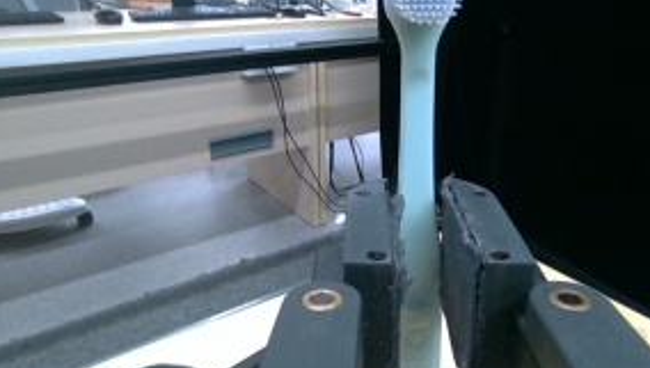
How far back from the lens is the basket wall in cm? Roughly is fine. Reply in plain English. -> I can't tell, because I don't see any basket wall.
